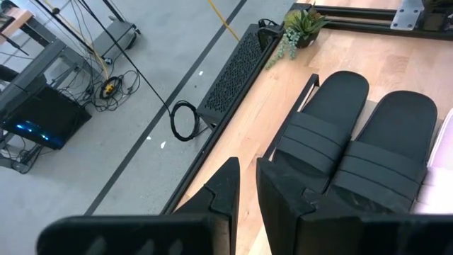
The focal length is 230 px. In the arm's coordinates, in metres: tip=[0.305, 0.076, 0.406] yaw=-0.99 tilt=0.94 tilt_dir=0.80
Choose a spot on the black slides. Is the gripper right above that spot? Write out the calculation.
Black slides: at (354, 144)
Where the gripper would land: (294, 246)
Error right in the picture ≈ 0.105 m
Error up in the picture ≈ 0.103 m
Picture right, in the arm's axes = (cos(yaw), sin(yaw)) = (cos(-0.99), sin(-0.99)) = (0.549, -0.836)
Picture up, in the arm's axes = (-sin(yaw), cos(yaw)) = (0.836, 0.549)
Move = error right × picture right + error up × picture up = 0.105 × (0.549, -0.836) + 0.103 × (0.836, 0.549) = (0.144, -0.031) m
Goal = tip + move = (0.305, 0.076) + (0.144, -0.031) = (0.449, 0.045) m
Length of the move = √(0.144² + (-0.031)²) = 0.147 m
Lined up (within 0.02 m)? 0.147 ≥ 0.02, so no
